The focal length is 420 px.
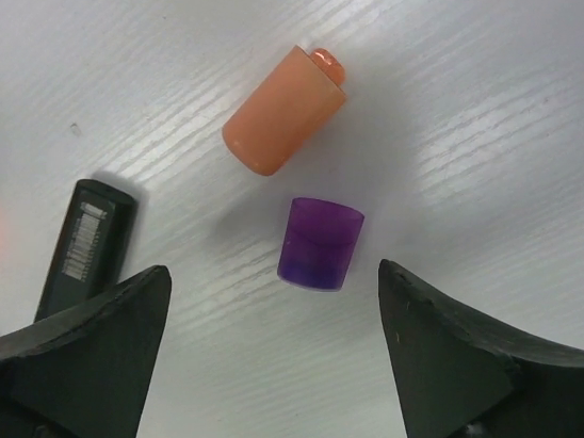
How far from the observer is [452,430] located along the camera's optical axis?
3.40 inches

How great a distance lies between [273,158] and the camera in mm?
141

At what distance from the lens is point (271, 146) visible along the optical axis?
0.460 ft

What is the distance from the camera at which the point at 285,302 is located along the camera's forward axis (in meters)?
0.177

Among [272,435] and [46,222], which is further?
[272,435]

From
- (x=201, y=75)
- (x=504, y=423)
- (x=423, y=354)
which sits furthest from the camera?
(x=201, y=75)

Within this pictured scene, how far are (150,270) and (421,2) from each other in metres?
0.124

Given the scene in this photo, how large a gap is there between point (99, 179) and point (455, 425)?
14.9 cm

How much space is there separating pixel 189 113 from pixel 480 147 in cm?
10.6

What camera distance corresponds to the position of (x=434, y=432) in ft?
0.319

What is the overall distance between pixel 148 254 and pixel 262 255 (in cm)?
4.9

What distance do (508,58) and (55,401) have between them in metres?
0.158

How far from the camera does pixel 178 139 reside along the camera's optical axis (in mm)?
159

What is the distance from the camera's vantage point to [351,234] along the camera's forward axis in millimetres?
153

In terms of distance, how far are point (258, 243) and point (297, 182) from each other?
3.0 cm

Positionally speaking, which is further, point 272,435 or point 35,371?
point 272,435

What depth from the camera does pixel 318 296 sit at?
17.5cm

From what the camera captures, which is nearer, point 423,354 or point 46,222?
point 423,354

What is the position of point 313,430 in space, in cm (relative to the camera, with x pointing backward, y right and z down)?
(-20.0, 1.0, 10.1)

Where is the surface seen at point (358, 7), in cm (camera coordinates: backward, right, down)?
(-13.8, 2.2, -7.0)

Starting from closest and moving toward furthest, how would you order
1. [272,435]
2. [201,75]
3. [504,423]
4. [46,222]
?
[504,423] < [201,75] < [46,222] < [272,435]

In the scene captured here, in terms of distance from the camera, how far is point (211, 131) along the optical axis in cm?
15.6

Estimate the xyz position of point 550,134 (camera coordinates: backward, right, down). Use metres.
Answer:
(-0.146, 0.090, -0.029)
